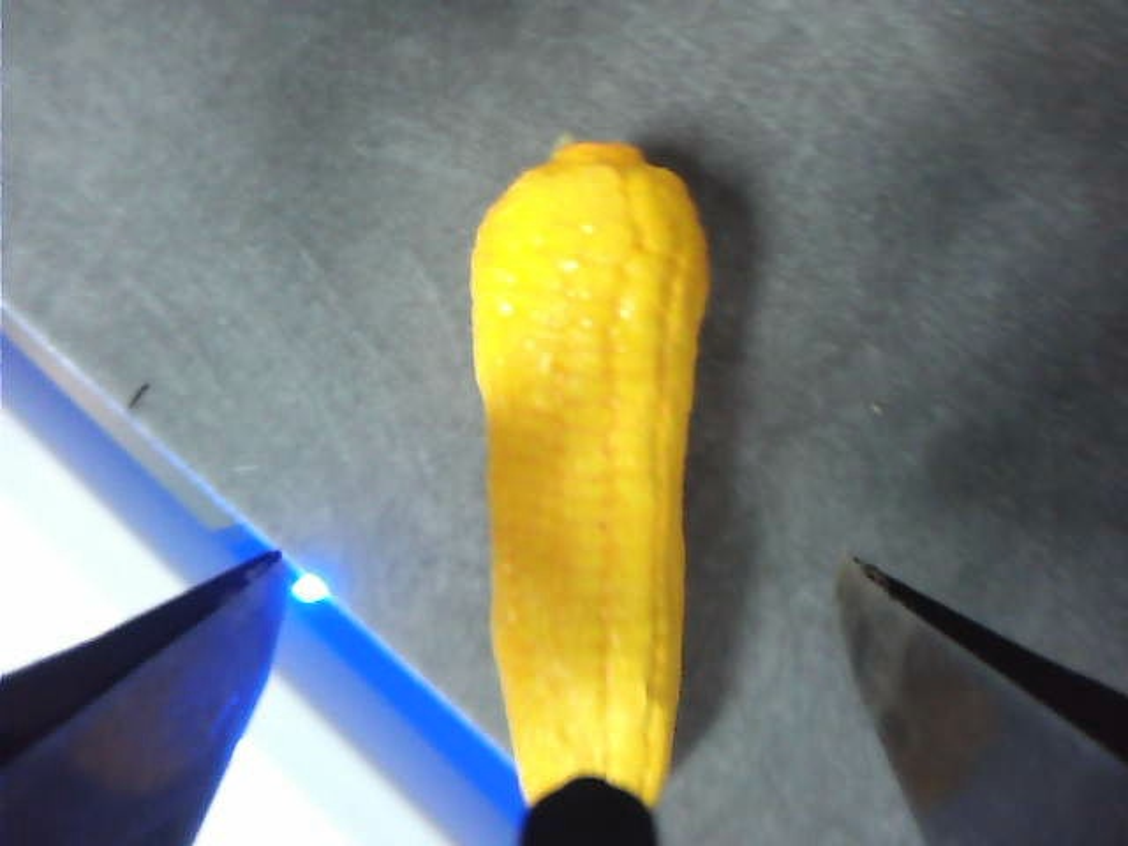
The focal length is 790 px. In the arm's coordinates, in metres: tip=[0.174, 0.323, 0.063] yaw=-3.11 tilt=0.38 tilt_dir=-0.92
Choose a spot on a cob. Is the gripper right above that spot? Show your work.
Cob: at (589, 460)
Spot straight below the gripper: (600, 589)
Offset right in the picture ≈ -0.002 m
Offset up in the picture ≈ 0.022 m
Picture right, in the arm's axes = (cos(yaw), sin(yaw)) = (cos(-3.11), sin(-3.11)) = (-1.000, -0.032)
Picture up, in the arm's axes = (-sin(yaw), cos(yaw)) = (0.032, -1.000)
Move = offset right * picture right + offset up * picture up = -0.002 * (-1.000, -0.032) + 0.022 * (0.032, -1.000) = (0.003, -0.022) m
Goal = tip + move = (0.174, 0.323) + (0.003, -0.022) = (0.177, 0.301) m
Length of the move = sqrt(0.003^2 + (-0.022)^2) = 0.022 m
Lined up (within 0.02 m)? 0.022 >= 0.02, so no
